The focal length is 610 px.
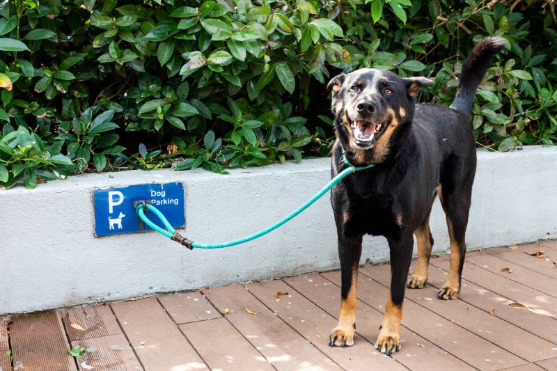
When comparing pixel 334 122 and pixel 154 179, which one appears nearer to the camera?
pixel 334 122

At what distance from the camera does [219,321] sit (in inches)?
134

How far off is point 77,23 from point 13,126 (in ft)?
2.66

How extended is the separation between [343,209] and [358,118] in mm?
520

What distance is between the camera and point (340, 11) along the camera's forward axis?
4219mm

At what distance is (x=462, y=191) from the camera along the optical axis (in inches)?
145

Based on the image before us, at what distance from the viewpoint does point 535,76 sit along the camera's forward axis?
4.99 metres

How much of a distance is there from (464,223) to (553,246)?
1.50 metres

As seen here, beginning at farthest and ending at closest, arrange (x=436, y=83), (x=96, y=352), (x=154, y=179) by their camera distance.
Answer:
(x=436, y=83) > (x=154, y=179) > (x=96, y=352)

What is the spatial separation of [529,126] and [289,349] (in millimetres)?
3206

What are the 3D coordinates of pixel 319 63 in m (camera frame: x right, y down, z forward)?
(0.27, -0.79, 3.95)

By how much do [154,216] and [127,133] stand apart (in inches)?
36.8

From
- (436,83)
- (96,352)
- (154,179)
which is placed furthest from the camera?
(436,83)

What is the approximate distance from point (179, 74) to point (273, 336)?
1854 millimetres

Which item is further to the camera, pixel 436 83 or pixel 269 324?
pixel 436 83

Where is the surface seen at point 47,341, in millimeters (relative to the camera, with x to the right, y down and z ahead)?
(-1186, 801, 3111)

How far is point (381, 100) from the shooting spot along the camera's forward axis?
2832 mm

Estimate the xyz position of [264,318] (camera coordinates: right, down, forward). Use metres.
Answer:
(-0.08, 0.76, 3.45)

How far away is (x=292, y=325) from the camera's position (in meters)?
3.37

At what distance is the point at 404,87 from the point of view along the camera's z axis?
298cm

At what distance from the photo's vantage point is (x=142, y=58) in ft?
12.7

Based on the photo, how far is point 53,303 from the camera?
347 centimetres

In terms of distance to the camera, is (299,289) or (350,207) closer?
(350,207)
